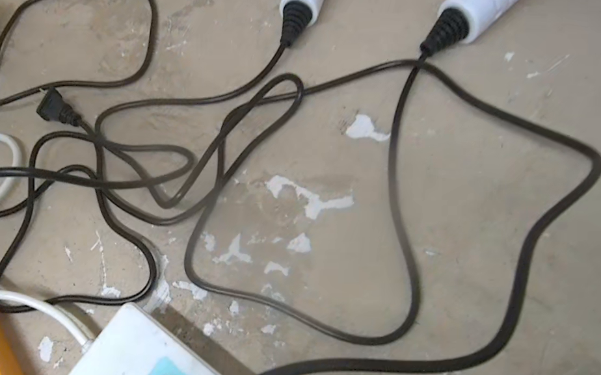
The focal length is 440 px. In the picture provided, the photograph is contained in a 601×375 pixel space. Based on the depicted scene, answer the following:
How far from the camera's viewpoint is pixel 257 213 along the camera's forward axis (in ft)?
1.04

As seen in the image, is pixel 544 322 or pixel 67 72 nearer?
pixel 544 322

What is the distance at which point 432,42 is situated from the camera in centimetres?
36.6

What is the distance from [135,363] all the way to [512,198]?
0.25 m

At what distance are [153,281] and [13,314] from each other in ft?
0.38

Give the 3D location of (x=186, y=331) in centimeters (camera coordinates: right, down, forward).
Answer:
(-7.4, 8.7, 27.1)

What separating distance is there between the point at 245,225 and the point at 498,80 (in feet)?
0.65

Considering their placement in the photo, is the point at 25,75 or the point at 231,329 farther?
the point at 25,75

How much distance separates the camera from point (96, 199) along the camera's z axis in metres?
0.33

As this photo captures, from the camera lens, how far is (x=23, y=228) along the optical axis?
0.31m

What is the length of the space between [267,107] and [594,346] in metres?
0.25

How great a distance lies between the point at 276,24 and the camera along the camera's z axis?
42.1 centimetres

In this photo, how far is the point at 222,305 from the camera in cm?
28.0

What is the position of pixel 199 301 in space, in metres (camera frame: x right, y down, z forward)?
(-0.067, 0.071, 0.282)

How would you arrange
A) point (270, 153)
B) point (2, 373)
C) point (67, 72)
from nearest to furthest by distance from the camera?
point (2, 373) → point (270, 153) → point (67, 72)

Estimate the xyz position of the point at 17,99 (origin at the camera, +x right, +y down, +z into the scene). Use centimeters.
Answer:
(-26.9, -8.2, 38.3)

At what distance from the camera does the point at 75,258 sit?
0.995ft

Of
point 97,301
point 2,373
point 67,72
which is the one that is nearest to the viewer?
point 2,373

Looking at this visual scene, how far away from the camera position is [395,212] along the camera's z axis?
12.19 inches

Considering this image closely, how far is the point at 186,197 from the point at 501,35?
0.837ft

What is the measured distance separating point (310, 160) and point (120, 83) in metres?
0.20

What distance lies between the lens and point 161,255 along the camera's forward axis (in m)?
0.30

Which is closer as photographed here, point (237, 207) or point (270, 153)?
point (237, 207)
